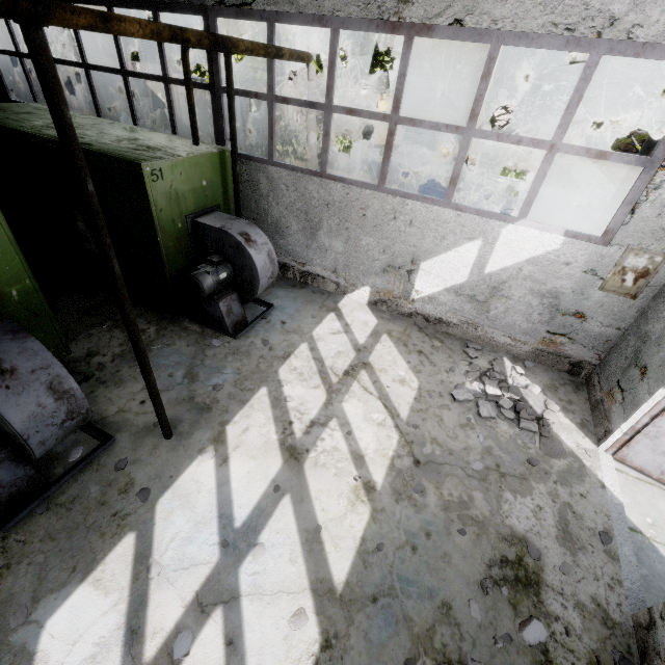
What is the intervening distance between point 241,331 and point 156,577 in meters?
4.12

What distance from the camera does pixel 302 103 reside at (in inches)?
253

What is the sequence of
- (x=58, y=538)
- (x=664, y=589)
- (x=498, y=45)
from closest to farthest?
(x=58, y=538) → (x=664, y=589) → (x=498, y=45)

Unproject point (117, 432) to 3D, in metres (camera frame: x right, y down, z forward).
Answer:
(-3.09, 1.45, 4.79)

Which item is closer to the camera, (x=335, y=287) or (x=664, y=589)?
(x=664, y=589)

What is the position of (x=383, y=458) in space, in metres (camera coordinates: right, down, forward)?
(0.76, 1.87, 4.92)

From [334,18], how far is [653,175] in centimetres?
552

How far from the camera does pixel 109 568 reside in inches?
140

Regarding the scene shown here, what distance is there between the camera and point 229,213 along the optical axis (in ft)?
23.4

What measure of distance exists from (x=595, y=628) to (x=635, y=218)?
18.1 ft

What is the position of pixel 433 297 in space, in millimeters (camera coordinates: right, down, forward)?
(2228, -766, 7312)

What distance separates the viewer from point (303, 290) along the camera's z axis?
8.37 m

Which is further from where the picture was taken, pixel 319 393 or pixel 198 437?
pixel 319 393

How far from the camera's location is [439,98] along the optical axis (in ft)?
31.2

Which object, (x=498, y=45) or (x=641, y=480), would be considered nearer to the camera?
(x=498, y=45)

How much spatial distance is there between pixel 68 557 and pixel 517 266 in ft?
25.5

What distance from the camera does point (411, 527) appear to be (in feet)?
13.8

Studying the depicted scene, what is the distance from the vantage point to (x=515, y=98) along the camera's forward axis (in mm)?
8844

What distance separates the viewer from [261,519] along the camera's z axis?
4.09 metres

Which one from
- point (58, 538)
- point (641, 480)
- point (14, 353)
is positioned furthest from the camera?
point (641, 480)

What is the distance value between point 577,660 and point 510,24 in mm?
7737

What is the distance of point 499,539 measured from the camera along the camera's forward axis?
4199 mm

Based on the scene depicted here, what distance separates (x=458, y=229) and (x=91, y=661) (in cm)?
753
